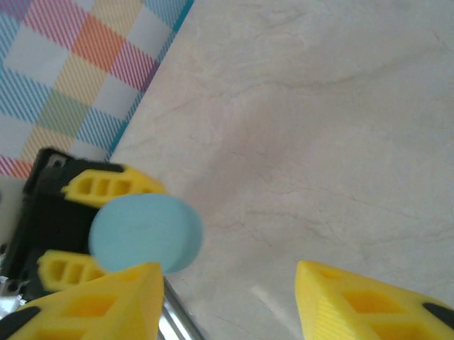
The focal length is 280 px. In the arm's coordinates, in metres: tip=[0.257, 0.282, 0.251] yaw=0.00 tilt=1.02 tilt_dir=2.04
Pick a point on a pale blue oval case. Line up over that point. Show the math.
Pale blue oval case: at (137, 229)
Where the gripper would land: (373, 283)
Error right in the image ≈ -0.059 m
Error up in the image ≈ 0.024 m
Image right, in the arm's axes = (cos(yaw), sin(yaw)) = (cos(0.00), sin(0.00)) = (1.000, 0.000)
Image up, in the arm's axes = (-sin(yaw), cos(yaw)) = (0.000, 1.000)
Move = error right × image right + error up × image up = -0.059 × (1.000, 0.000) + 0.024 × (0.000, 1.000) = (-0.059, 0.024) m
Goal = tip + move = (0.257, 0.282) + (-0.059, 0.024) = (0.198, 0.306) m
Length of the move = √((-0.059)² + 0.024²) = 0.064 m
Lined up before moving (within 0.02 m)? 0.064 ≥ 0.02, so no
